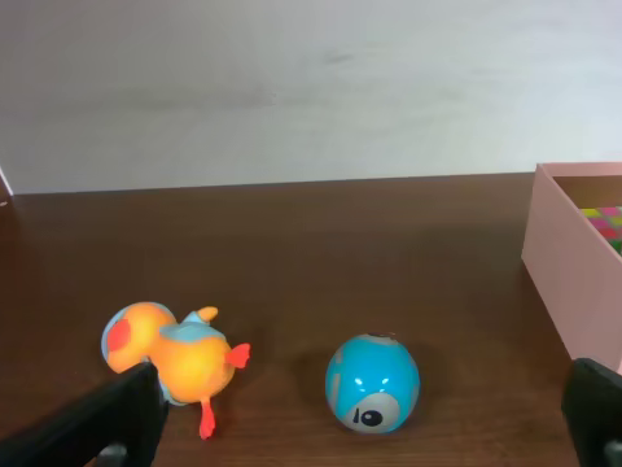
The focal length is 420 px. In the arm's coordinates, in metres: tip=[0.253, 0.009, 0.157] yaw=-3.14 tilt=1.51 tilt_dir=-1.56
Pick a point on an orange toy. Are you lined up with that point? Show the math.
Orange toy: at (187, 349)
Spot straight below the gripper: below the picture
Offset right in the picture ≈ -0.124 m
Offset up in the picture ≈ 0.133 m
Picture right, in the arm's axes = (cos(yaw), sin(yaw)) = (cos(-3.14), sin(-3.14)) = (-1.000, -0.002)
Picture up, in the arm's axes = (-sin(yaw), cos(yaw)) = (0.002, -1.000)
Move = offset right × picture right + offset up × picture up = -0.124 × (-1.000, -0.002) + 0.133 × (0.002, -1.000) = (0.124, -0.133) m
Target = tip + move = (0.253, 0.009) + (0.124, -0.133) = (0.377, -0.124) m
Length of the move = √(0.124² + (-0.133)²) = 0.182 m
Lined up (within 0.02 m)? 0.182 ≥ 0.02, so no
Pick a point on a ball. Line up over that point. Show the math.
Ball: at (373, 382)
Spot straight below the gripper: below the picture
Offset right in the picture ≈ -0.002 m
Offset up in the picture ≈ 0.101 m
Picture right, in the arm's axes = (cos(yaw), sin(yaw)) = (cos(-3.14), sin(-3.14)) = (-1.000, -0.002)
Picture up, in the arm's axes = (-sin(yaw), cos(yaw)) = (0.002, -1.000)
Move = offset right × picture right + offset up × picture up = -0.002 × (-1.000, -0.002) + 0.101 × (0.002, -1.000) = (0.002, -0.101) m
Target = tip + move = (0.253, 0.009) + (0.002, -0.101) = (0.255, -0.092) m
Length of the move = √(0.002² + (-0.101)²) = 0.101 m
Lined up already (within 0.02 m)? 0.101 ≥ 0.02, so no
